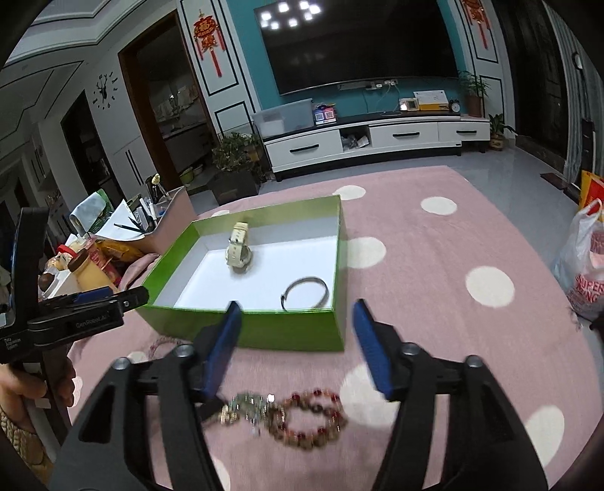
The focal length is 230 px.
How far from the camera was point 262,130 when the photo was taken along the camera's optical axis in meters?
1.684

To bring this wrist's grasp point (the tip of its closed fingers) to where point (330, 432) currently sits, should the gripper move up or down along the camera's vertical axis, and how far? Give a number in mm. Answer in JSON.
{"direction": "down", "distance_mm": 119}

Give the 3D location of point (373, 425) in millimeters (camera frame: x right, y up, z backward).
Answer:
(64, -154, -147)

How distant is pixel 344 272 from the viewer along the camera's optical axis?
0.269 meters

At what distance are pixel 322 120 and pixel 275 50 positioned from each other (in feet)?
2.600

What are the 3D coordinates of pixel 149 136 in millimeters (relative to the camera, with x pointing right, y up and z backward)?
(-1710, 1250, -2048)

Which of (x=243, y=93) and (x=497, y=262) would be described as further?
(x=243, y=93)

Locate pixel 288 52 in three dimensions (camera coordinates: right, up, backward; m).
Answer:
(-0.083, 1.623, -1.458)

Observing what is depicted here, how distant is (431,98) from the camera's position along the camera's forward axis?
60.25 inches

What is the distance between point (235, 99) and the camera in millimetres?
1762

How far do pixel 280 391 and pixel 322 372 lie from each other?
0.153ft

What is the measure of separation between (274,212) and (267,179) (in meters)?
1.770

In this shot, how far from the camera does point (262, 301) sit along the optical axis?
30.1cm

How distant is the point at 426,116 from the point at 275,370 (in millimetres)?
1970

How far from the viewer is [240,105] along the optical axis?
1.799 metres

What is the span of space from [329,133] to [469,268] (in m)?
1.661

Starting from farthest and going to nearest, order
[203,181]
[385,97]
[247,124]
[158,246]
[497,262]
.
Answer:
[203,181] → [247,124] → [385,97] → [158,246] → [497,262]

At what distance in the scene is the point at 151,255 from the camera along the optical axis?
48.2 cm

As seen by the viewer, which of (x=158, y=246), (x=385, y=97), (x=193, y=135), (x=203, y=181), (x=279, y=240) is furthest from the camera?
(x=193, y=135)

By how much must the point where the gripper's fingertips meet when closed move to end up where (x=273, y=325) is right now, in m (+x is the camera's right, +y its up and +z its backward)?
(-0.024, -0.035, -0.070)

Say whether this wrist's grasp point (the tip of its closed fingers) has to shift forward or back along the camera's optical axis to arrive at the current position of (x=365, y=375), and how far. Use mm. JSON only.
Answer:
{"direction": "forward", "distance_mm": 60}

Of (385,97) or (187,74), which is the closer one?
(385,97)

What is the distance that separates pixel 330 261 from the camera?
331 mm

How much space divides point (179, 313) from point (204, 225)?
0.713ft

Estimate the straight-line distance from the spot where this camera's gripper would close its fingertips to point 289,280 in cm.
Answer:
19.4

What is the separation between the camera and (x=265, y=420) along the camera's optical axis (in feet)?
0.560

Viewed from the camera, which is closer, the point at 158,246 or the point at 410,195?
the point at 410,195
